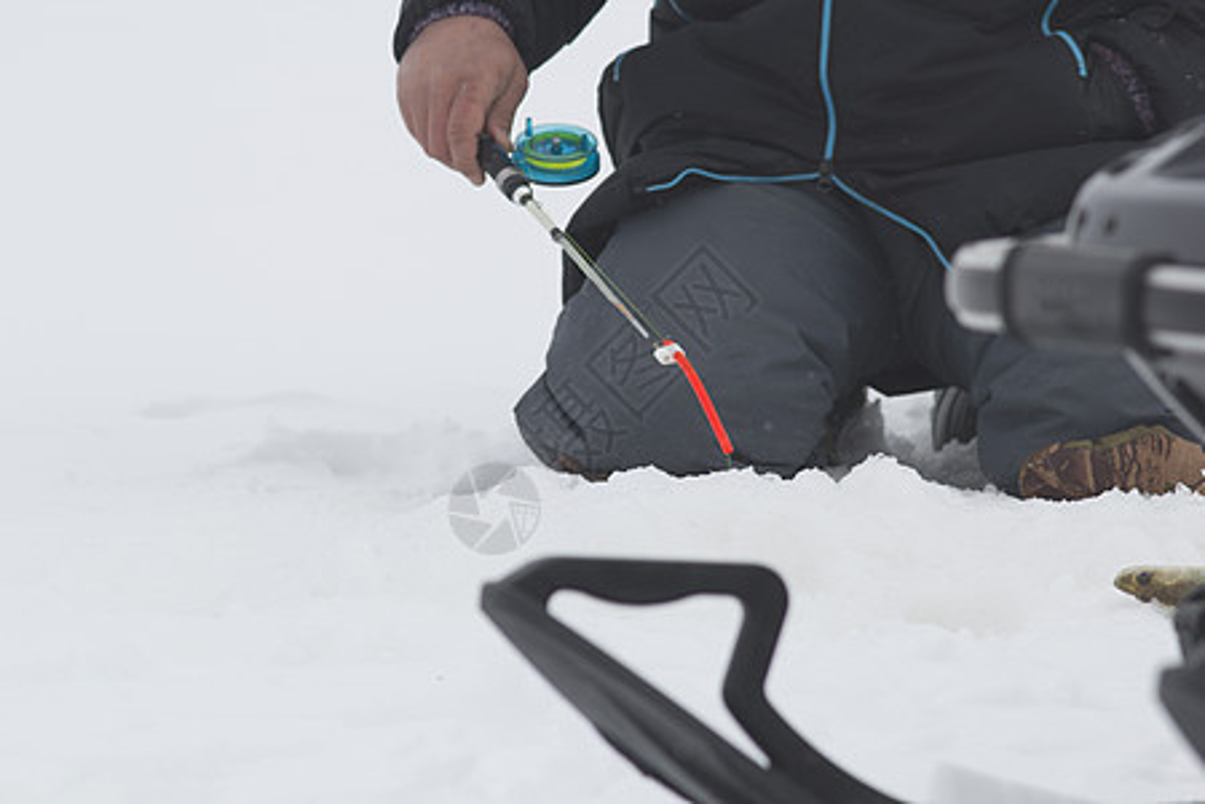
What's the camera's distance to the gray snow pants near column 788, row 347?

It's about 124.2 cm away.

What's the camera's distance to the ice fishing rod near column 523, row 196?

It's about 117.3 cm away.

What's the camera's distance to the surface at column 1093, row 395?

It's about 115.5 cm away.

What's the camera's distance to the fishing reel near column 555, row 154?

It's about 127.3 cm away.

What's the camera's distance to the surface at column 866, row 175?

It's about 126.8 cm away.

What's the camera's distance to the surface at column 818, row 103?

It's about 128.1 cm away.

